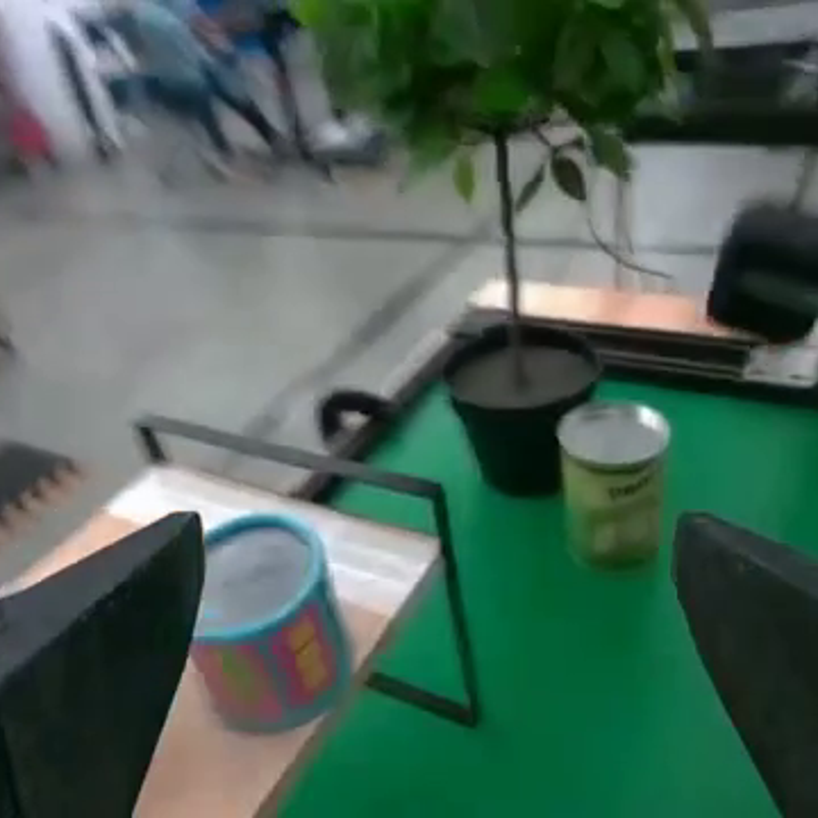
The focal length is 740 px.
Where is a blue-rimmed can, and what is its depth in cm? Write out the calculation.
Pixel: (269, 646)
Endpoints: (235, 519), (290, 725)
Apparent size = √((290 − 235)² + (725 − 519)²) = 213 px
Actual size ≈ 8.2 cm
Distance = focal length × actual size / apparent size = 740 × 8.2 / 213 = 28.5 cm
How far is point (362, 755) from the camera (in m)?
0.430
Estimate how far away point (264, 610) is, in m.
0.261
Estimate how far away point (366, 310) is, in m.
2.900
